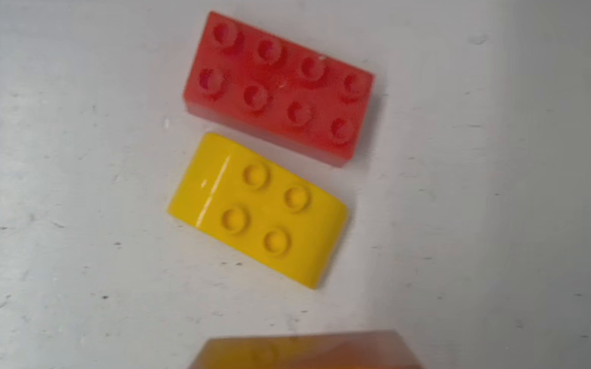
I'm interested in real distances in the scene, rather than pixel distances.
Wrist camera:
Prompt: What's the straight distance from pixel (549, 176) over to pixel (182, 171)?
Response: About 6.0 in.

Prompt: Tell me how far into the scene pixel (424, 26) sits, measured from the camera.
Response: About 8.6 in.

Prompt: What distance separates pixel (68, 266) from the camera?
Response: About 7.2 in.

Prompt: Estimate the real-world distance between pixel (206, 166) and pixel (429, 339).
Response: About 4.3 in.

